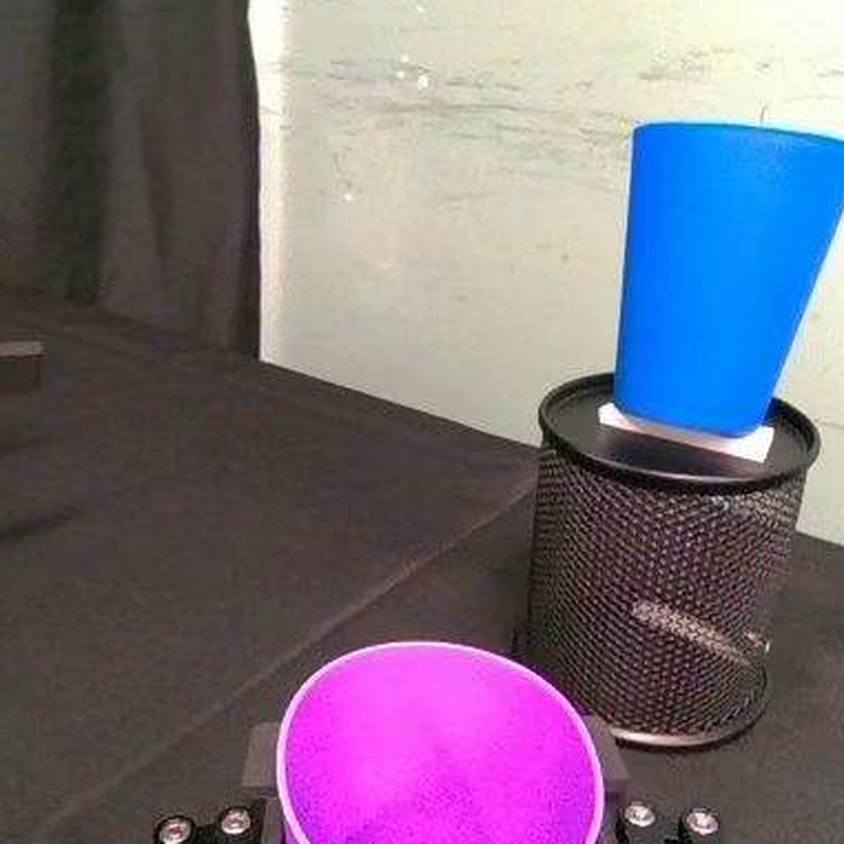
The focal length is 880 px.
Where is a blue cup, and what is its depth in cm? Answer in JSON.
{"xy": [736, 204], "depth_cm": 22.7}
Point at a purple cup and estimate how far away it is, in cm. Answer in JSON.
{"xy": [437, 769], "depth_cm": 17.2}
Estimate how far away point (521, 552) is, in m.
0.393
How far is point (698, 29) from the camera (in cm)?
63.6
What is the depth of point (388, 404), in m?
0.552
